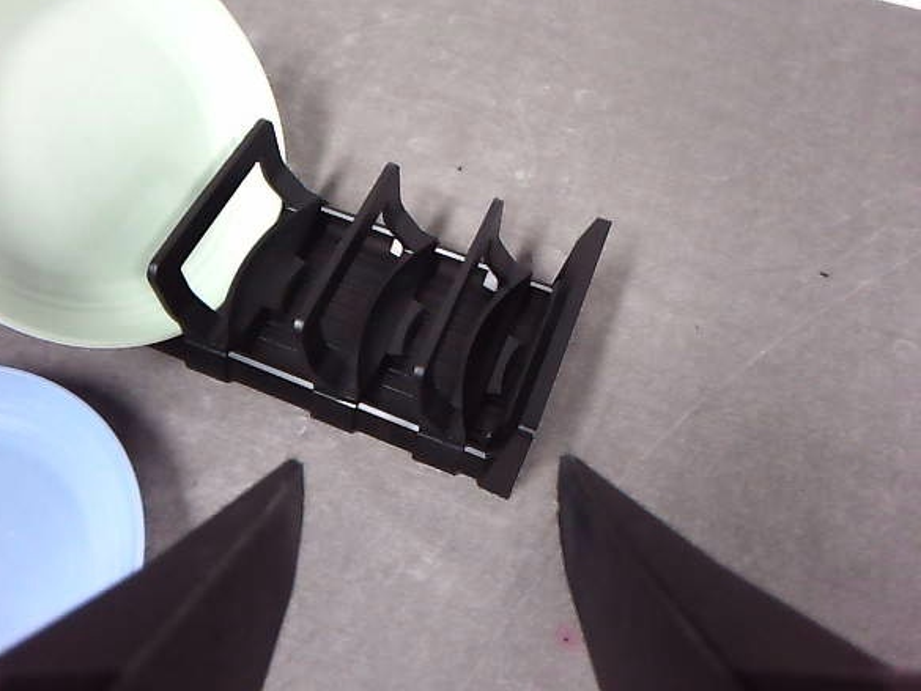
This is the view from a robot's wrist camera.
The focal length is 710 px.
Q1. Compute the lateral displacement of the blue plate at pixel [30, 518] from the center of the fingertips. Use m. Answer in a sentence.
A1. The side-to-side move that centers the gripper on the blue plate at pixel [30, 518] is 0.177 m to the left.

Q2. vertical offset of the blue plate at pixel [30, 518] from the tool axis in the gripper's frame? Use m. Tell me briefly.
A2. Move the gripper 0.127 m down.

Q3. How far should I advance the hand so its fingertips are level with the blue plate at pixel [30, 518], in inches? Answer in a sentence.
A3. The forward offset of the blue plate at pixel [30, 518] from the gripper's fingertips along the approach axis is 6.2 in.

